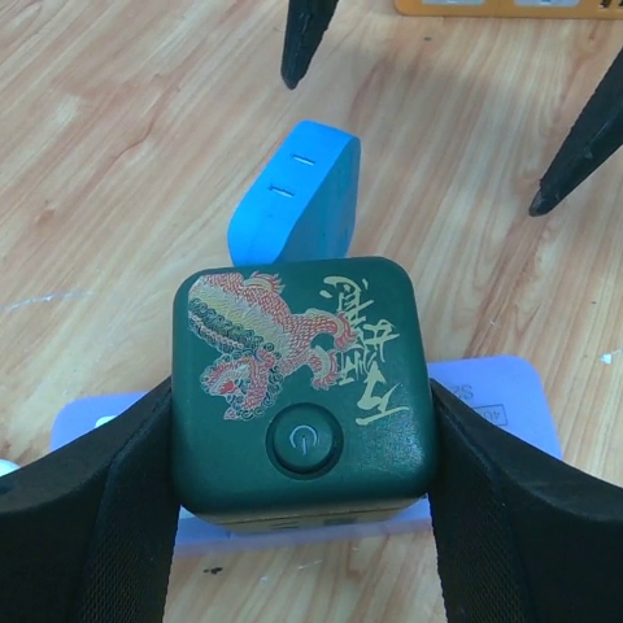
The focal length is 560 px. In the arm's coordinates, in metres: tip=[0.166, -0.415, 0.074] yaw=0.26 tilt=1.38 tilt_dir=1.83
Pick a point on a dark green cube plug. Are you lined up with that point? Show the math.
Dark green cube plug: at (305, 453)
Going straight down, the gripper lands at: (310, 386)
Offset right in the picture: about 0.001 m
Offset up in the picture: about -0.027 m
Picture right, in the arm's axes = (cos(yaw), sin(yaw)) = (cos(0.26), sin(0.26)) = (0.966, 0.257)
Picture up, in the arm's axes = (-sin(yaw), cos(yaw)) = (-0.257, 0.966)
Move = offset right * picture right + offset up * picture up = 0.001 * (0.966, 0.257) + (-0.027) * (-0.257, 0.966) = (0.008, -0.026) m
New position = tip + move = (0.166, -0.415) + (0.008, -0.026) = (0.174, -0.441) m
Length of the move = sqrt(0.008^2 + (-0.026)^2) = 0.027 m
Lined up (within 0.02 m)? 0.027 >= 0.02, so no
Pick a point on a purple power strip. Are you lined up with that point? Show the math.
Purple power strip: at (492, 382)
Going straight down, the gripper lands at: (310, 386)
Offset right in the picture: about 0.058 m
Offset up in the picture: about 0.015 m
Picture right, in the arm's axes = (cos(yaw), sin(yaw)) = (cos(0.26), sin(0.26)) = (0.966, 0.257)
Picture up, in the arm's axes = (-sin(yaw), cos(yaw)) = (-0.257, 0.966)
Move = offset right * picture right + offset up * picture up = 0.058 * (0.966, 0.257) + 0.015 * (-0.257, 0.966) = (0.052, 0.029) m
New position = tip + move = (0.166, -0.415) + (0.052, 0.029) = (0.218, -0.386) m
Length of the move = sqrt(0.052^2 + 0.029^2) = 0.060 m
Lined up (within 0.02 m)? 0.060 >= 0.02, so no
